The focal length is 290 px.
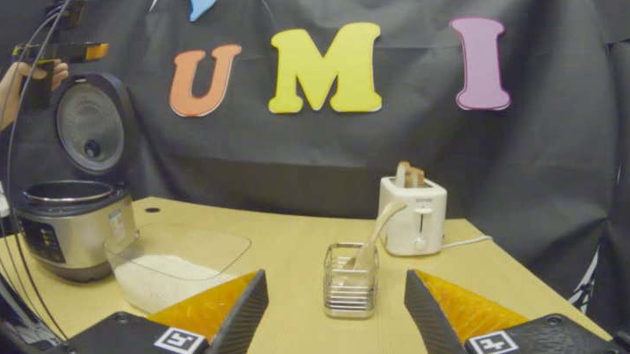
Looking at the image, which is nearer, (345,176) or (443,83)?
(443,83)

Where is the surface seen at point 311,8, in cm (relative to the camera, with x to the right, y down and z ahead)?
(-2.8, -64.7, 79.4)

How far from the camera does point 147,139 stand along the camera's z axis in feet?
3.416

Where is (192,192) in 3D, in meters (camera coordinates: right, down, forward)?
(-0.475, 0.075, 1.013)

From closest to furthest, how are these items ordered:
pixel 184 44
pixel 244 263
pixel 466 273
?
pixel 466 273 → pixel 244 263 → pixel 184 44

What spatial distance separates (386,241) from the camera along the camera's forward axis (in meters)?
0.607

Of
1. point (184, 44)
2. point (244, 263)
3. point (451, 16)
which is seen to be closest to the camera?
point (244, 263)

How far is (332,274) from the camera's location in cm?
37.7

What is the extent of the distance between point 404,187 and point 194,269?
507mm

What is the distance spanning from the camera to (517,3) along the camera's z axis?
1.758 ft

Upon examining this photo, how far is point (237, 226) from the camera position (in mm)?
793

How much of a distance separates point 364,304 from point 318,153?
0.560 meters

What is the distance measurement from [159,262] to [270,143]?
1.774 feet

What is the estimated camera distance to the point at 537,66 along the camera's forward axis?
57.3 centimetres

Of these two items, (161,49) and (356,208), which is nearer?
(356,208)

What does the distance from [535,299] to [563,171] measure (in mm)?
503

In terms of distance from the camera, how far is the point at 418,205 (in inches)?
21.42

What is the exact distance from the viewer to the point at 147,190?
3.503 ft

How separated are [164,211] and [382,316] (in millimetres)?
813

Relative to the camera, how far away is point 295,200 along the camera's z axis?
909mm

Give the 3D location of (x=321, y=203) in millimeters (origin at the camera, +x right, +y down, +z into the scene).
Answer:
(20, 97, 887)

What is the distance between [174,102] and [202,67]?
0.633 ft

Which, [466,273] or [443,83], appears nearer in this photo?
[466,273]
